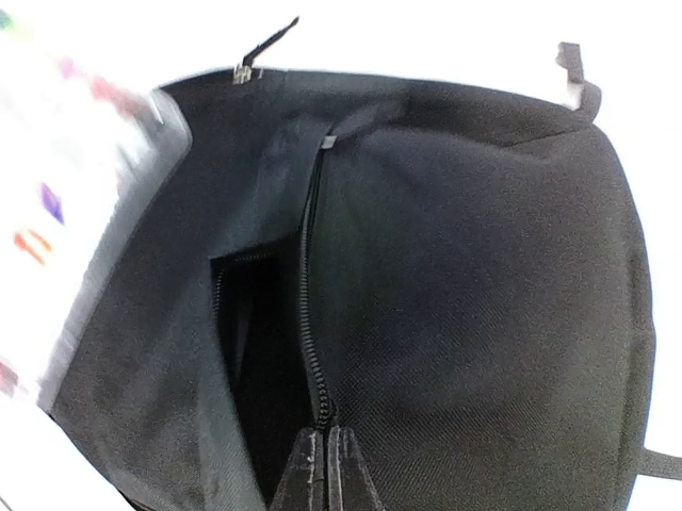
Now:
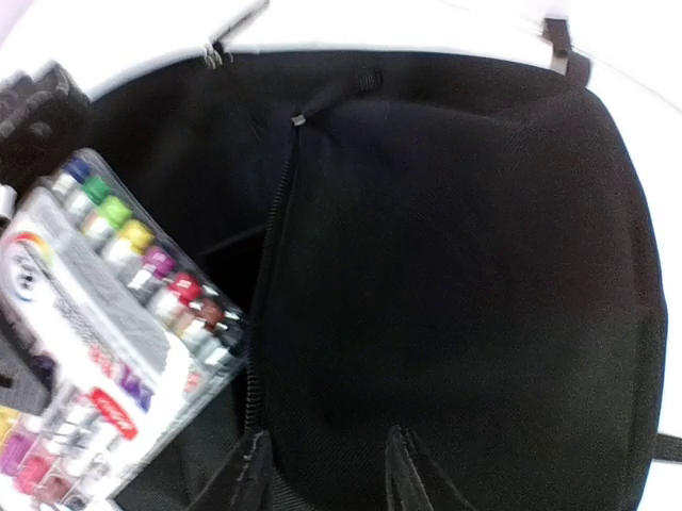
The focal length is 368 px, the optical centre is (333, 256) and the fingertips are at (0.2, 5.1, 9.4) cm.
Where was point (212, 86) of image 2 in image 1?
[241, 100]
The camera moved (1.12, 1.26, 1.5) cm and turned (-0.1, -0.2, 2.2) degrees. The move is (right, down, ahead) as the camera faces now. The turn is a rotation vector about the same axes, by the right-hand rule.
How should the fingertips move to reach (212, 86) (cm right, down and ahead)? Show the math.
In image 1: (241, 100)
Lens distortion: too large to triangulate
Estimated depth ≈ 20.5 cm
Right of the camera ≈ -7.6 cm
Down from the camera ≈ -10.6 cm
From the fingertips = (right, down, depth) - fingertips = (-7.6, -10.6, 20.5) - (0.2, 5.1, 9.4) = (-7.8, -15.7, 11.1) cm
Between the fingers? no
